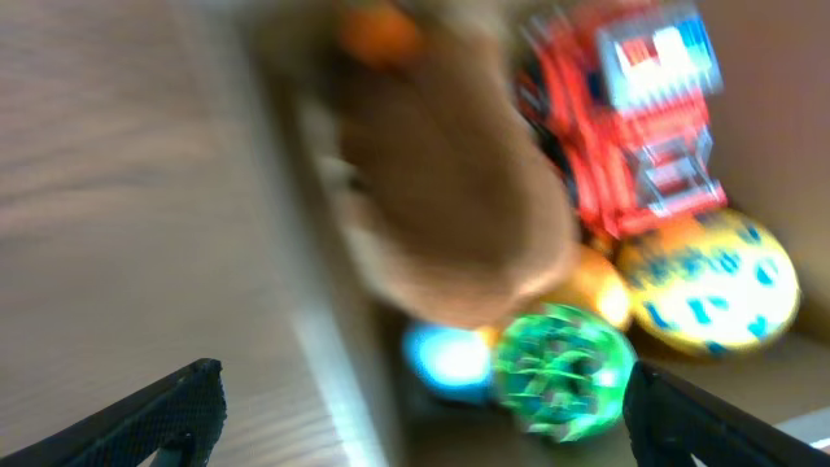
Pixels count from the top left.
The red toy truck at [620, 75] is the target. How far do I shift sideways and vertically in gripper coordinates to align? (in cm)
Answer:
right: 8, then up: 6
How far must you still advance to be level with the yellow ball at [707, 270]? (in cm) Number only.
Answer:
8
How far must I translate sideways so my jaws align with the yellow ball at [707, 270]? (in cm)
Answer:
right: 12
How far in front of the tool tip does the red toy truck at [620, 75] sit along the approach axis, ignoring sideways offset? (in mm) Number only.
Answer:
107
